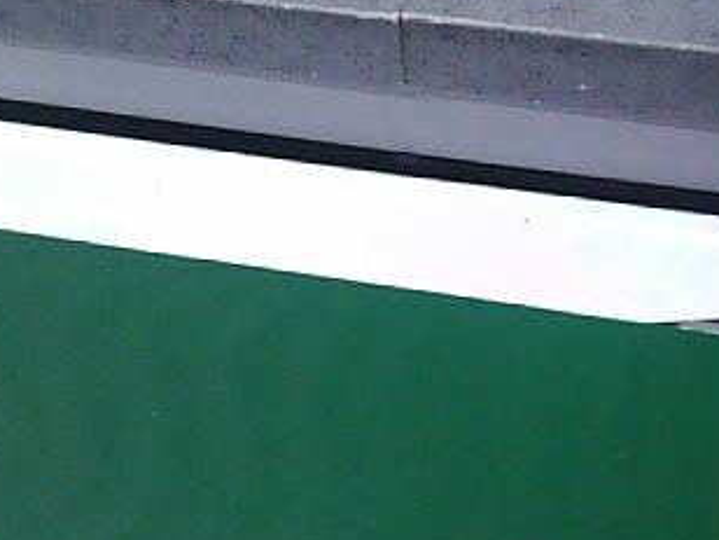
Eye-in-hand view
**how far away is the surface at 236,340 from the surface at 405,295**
approx. 6.5 cm

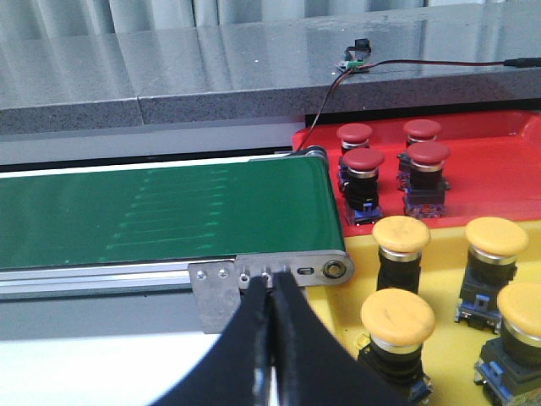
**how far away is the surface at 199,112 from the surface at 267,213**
approx. 27.3 cm

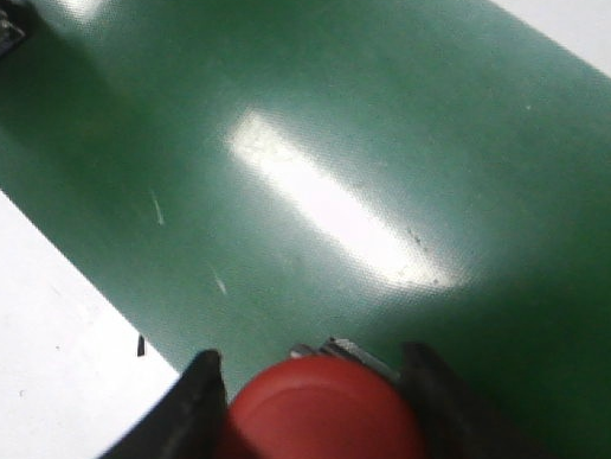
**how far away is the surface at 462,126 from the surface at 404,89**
approx. 2.1 cm

